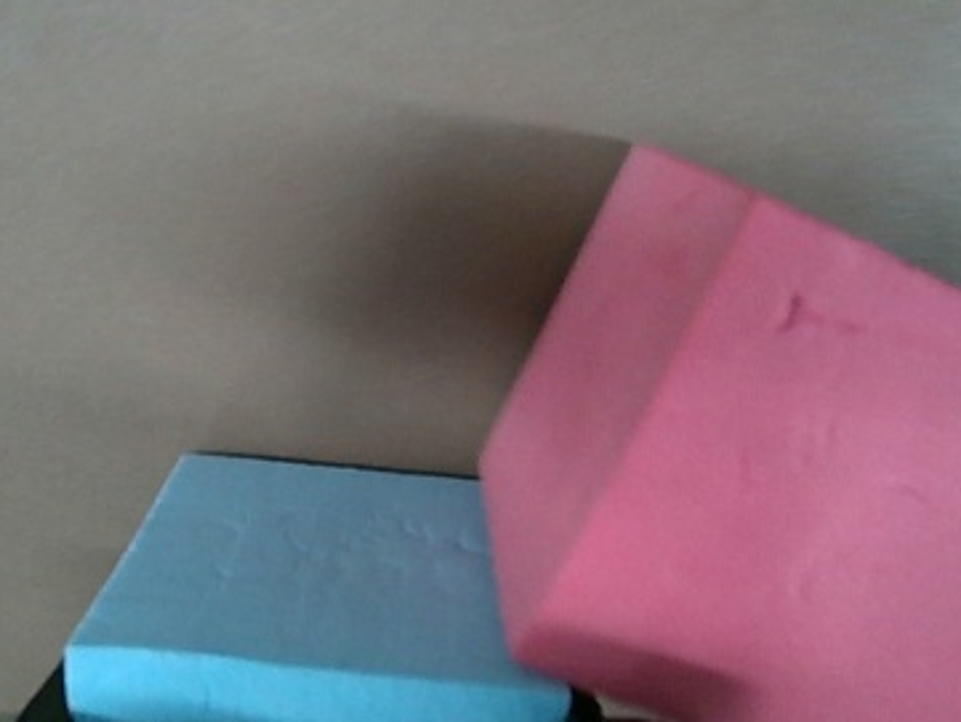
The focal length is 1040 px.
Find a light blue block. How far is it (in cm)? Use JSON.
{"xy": [310, 720], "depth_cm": 12.4}
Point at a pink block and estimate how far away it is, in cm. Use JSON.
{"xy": [823, 510], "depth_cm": 11.7}
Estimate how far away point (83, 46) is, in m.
0.166
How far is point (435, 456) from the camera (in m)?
0.181
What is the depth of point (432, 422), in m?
0.179
